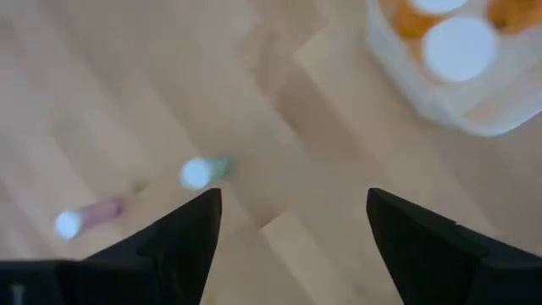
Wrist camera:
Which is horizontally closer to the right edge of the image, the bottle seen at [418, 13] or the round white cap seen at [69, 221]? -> The bottle.
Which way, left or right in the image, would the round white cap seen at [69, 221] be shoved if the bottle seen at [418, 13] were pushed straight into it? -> Left.
